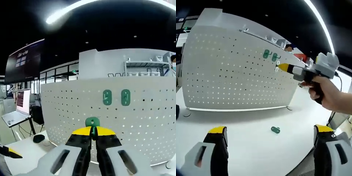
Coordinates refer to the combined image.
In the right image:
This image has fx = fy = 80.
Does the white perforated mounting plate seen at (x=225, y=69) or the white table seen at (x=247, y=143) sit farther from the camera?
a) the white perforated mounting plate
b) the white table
a
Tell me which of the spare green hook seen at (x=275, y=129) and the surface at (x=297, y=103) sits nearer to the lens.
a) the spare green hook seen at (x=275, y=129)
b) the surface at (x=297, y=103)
a
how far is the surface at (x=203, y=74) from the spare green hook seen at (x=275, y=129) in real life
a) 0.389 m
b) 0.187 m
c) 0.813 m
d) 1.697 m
a
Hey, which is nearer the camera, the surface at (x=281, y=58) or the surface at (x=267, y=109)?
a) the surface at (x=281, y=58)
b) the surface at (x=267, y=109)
a
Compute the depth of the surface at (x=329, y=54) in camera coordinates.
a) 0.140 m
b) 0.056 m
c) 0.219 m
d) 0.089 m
a
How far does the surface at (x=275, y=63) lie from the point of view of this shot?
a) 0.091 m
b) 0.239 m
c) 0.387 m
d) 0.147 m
c
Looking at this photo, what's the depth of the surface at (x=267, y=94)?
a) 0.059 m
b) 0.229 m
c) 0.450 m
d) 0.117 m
c
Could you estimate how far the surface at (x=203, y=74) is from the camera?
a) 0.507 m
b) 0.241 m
b
